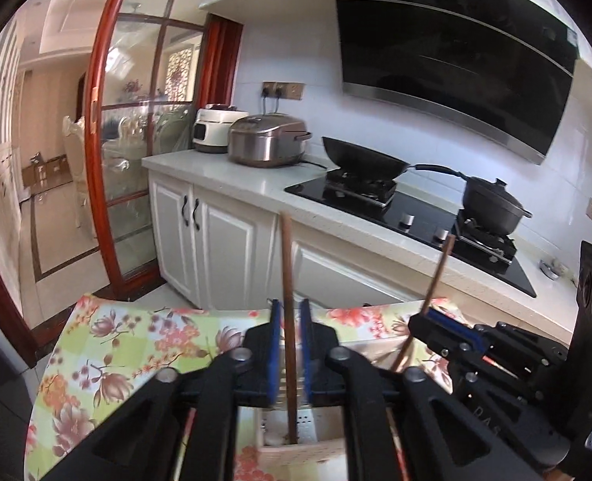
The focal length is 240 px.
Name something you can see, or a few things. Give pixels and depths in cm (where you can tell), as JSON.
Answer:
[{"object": "pale perforated basket", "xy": [292, 448], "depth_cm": 10.4}, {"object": "pot", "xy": [492, 204], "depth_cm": 51.7}, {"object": "wok", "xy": [364, 158], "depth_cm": 65.4}, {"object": "brown chopstick", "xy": [287, 264]}]

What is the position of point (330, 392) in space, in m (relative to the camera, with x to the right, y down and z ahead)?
(0.011, 0.046, 0.063)

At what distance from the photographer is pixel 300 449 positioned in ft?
0.35

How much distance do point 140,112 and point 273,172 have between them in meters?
0.83

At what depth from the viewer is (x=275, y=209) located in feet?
2.08

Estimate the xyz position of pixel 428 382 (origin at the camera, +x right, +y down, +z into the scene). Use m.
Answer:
(0.042, 0.044, 0.058)

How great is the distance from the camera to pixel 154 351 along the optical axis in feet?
0.92

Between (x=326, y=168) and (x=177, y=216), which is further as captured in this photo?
(x=326, y=168)

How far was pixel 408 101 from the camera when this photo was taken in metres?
0.76

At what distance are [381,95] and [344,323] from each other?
34.41 inches

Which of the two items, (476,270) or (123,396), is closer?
(123,396)

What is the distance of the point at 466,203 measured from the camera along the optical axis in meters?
0.61

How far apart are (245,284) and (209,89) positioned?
45.67 inches

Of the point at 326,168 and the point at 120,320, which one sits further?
the point at 326,168

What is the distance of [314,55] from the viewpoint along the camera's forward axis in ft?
3.08

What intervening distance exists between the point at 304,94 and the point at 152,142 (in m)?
0.85

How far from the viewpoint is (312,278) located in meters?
0.68

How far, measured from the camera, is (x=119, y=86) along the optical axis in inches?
29.70
